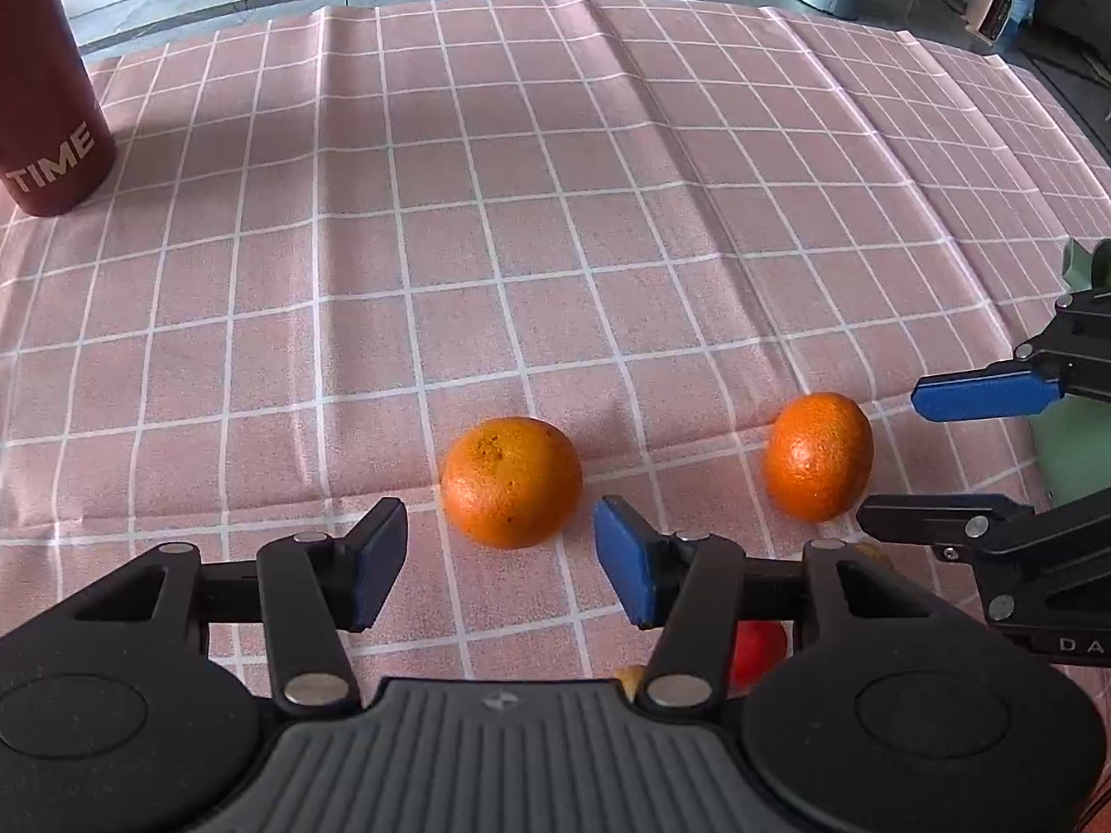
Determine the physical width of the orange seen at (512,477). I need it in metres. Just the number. 0.044
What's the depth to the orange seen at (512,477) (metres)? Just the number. 0.183
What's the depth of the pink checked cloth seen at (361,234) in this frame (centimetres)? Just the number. 26.8
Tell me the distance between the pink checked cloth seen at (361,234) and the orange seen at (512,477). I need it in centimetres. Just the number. 14.1
